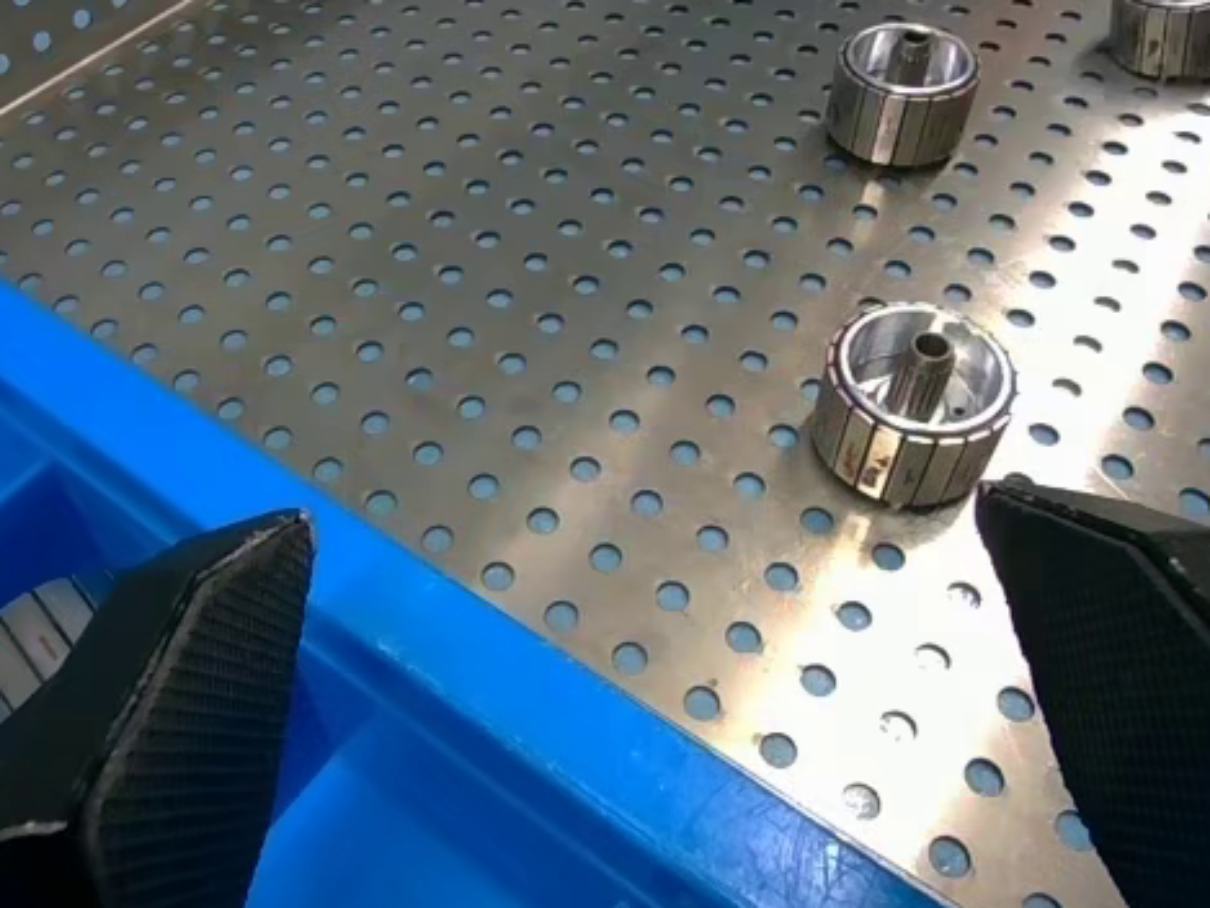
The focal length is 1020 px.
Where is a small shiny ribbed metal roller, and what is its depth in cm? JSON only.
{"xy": [904, 76], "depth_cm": 29.6}
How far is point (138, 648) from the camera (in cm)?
7.2
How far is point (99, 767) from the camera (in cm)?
6.3
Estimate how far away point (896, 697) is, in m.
0.198
